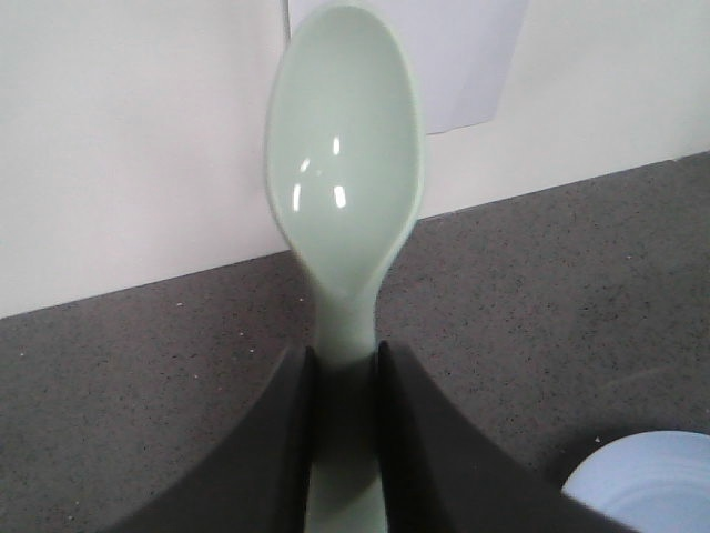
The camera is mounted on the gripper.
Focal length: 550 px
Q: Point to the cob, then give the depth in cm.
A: I don't see the cob anywhere in the frame.
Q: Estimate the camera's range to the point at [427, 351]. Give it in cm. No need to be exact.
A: 49 centimetres.
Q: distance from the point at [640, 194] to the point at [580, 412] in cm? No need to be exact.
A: 28 centimetres.
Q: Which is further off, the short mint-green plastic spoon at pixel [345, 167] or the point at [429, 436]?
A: The short mint-green plastic spoon at pixel [345, 167].
